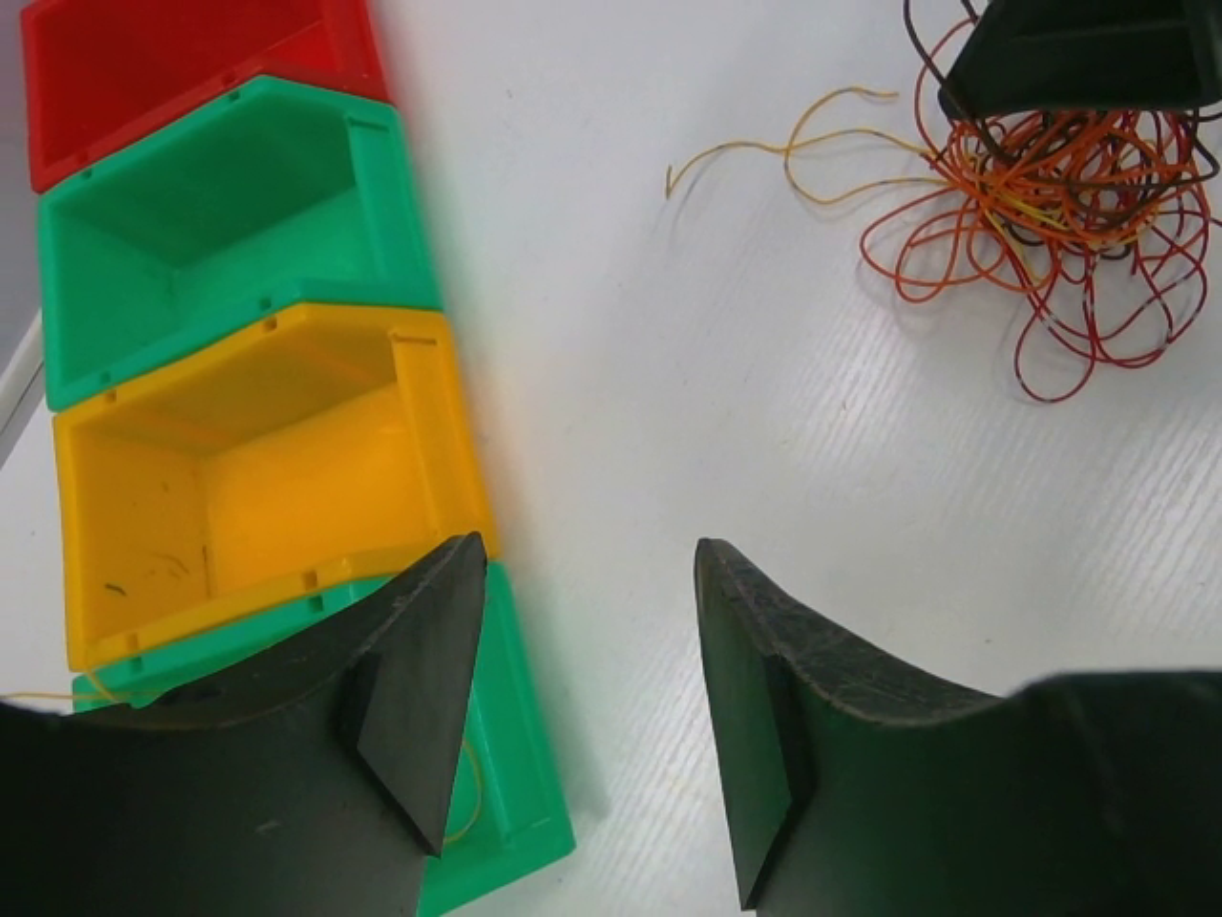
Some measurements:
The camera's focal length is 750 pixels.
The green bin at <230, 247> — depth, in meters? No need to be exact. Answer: 0.42
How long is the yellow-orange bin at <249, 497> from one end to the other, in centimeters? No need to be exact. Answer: 18
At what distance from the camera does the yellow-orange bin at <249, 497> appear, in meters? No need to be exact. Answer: 0.39
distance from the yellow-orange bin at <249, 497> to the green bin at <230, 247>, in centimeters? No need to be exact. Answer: 15
